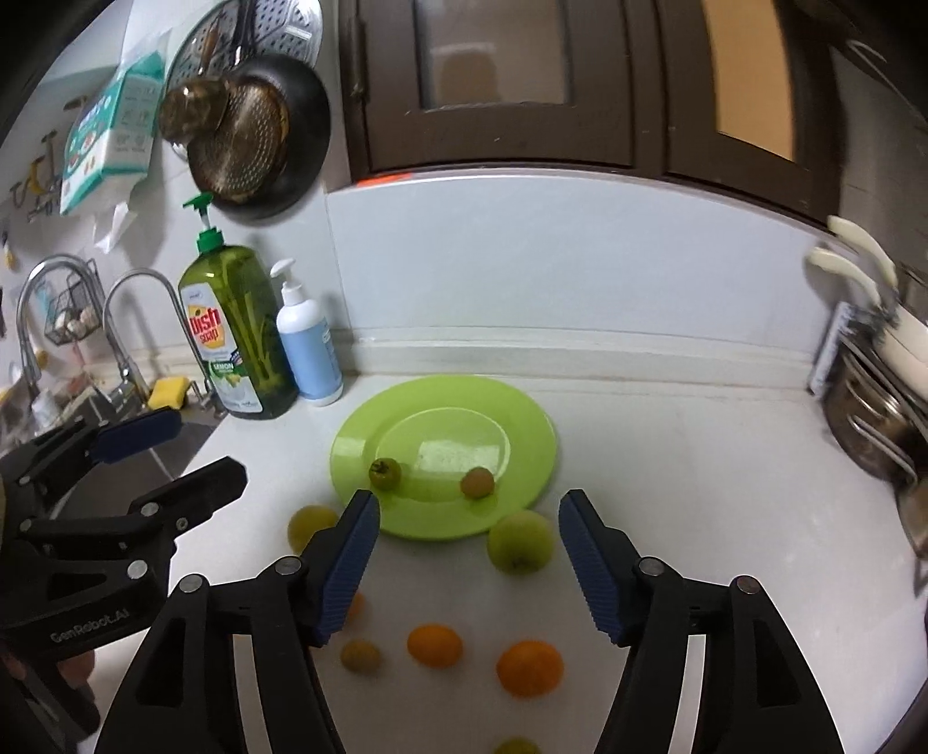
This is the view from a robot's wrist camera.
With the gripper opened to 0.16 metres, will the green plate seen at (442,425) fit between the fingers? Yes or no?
no
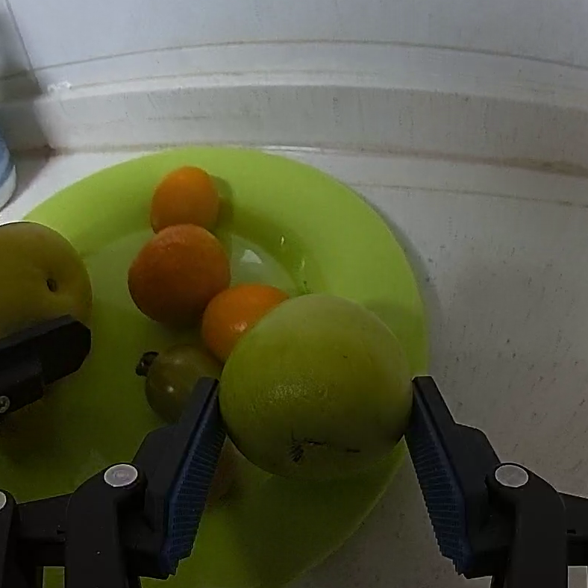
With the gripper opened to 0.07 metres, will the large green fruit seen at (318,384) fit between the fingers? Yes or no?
yes
